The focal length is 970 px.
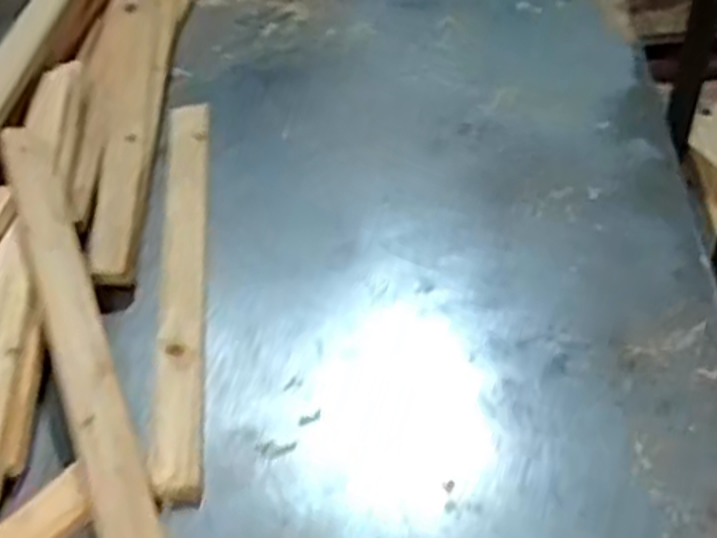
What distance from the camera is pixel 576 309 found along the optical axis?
83.3 centimetres

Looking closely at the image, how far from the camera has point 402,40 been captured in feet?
3.887

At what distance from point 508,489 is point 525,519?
2.6cm

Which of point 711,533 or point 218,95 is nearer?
point 711,533

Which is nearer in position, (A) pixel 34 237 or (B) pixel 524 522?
(B) pixel 524 522

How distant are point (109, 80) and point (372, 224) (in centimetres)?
37.0

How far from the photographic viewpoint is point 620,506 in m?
0.686

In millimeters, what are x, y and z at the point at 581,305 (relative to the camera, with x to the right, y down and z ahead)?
(190, 31, 838)

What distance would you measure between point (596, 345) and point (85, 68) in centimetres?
63.0

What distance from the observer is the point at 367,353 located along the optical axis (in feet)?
2.649

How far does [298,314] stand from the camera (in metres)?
0.842

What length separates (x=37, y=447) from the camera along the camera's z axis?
2.437 ft

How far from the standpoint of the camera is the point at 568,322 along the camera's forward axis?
2.687 feet

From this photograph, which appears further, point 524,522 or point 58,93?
point 58,93

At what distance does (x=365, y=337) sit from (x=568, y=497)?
0.217 m

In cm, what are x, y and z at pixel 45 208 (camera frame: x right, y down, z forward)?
(-27.7, -5.3, 85.1)

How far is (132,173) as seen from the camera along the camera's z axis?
38.59 inches

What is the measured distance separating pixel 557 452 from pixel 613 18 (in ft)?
2.326

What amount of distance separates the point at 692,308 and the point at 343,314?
0.290 meters

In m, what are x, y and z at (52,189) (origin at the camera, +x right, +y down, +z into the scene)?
(-0.278, -0.072, 0.873)

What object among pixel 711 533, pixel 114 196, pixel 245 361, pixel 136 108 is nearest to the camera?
pixel 711 533

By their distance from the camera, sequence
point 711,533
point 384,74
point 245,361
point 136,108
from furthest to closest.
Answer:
point 384,74
point 136,108
point 245,361
point 711,533

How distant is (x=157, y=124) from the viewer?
3.492 feet
